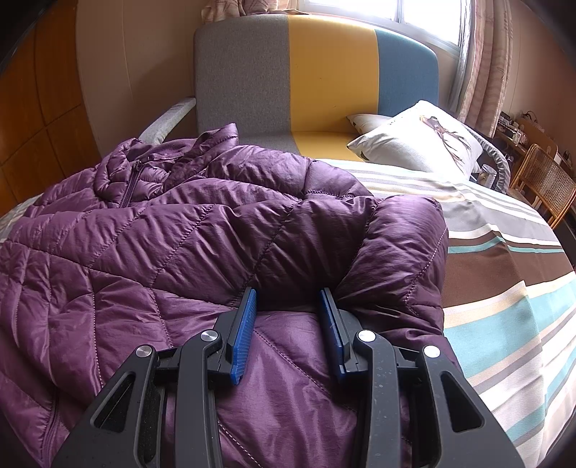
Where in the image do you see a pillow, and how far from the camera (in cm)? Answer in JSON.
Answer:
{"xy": [417, 144], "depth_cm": 47.3}

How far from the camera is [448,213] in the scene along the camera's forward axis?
210mm

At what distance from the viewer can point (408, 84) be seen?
73.2 cm

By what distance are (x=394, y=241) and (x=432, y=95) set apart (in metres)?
1.21

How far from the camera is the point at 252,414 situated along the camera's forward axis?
65 mm

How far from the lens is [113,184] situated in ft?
0.60

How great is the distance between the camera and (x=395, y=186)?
24.1 centimetres

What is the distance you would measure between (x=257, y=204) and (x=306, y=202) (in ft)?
0.11

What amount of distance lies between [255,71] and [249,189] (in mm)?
795

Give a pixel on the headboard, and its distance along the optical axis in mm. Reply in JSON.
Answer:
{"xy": [324, 72], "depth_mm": 689}

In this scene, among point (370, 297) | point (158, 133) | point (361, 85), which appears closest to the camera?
point (370, 297)

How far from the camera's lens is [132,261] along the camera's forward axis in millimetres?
133

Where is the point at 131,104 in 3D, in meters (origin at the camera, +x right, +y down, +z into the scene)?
(-0.969, -0.841, 0.911)

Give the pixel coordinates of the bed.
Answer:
(504, 273)

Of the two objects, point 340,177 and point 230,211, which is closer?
point 230,211

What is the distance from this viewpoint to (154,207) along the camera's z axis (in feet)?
0.54

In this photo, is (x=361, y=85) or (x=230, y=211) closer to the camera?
(x=230, y=211)

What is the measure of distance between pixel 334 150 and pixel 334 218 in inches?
25.16

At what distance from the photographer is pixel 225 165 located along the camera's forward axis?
0.663 ft

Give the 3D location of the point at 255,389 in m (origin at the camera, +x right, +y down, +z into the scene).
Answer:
(-0.013, 0.062, 0.075)
